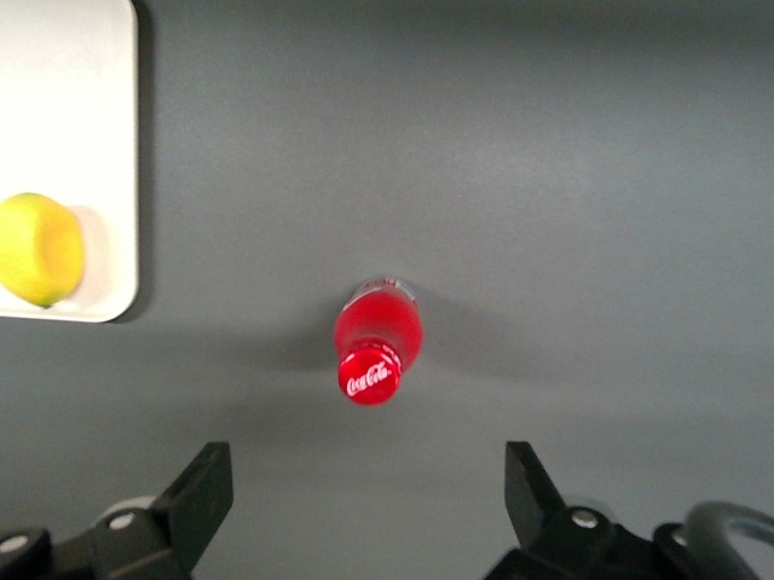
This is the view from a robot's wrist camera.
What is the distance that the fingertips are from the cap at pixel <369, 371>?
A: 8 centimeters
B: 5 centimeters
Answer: B: 5 centimeters
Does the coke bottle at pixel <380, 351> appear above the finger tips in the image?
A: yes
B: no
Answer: A: yes
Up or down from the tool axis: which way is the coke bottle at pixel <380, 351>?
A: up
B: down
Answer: A: up
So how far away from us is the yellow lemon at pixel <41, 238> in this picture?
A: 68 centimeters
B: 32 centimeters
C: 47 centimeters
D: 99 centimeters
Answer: B: 32 centimeters
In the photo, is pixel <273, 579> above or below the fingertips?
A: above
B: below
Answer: B: below
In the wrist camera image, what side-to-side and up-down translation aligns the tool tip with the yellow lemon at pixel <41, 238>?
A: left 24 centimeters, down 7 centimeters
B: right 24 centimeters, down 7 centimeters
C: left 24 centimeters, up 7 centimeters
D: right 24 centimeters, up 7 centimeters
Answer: C: left 24 centimeters, up 7 centimeters
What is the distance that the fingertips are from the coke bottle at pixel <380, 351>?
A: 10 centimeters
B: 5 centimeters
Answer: B: 5 centimeters
